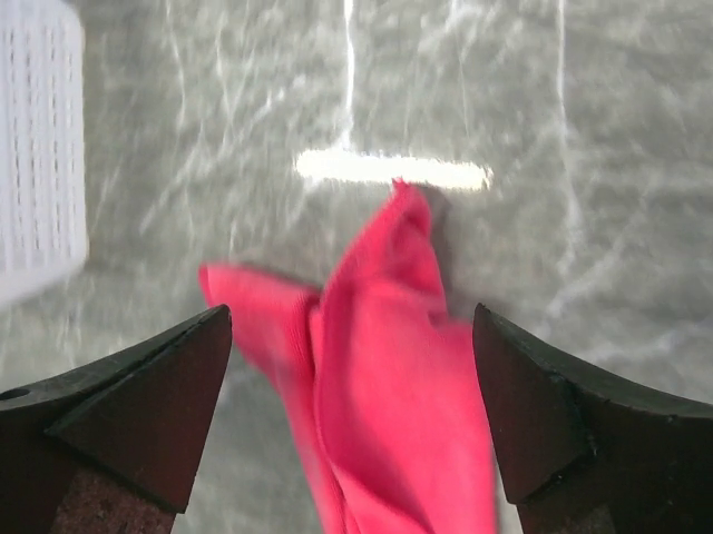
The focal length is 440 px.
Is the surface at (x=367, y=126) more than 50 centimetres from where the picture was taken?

No

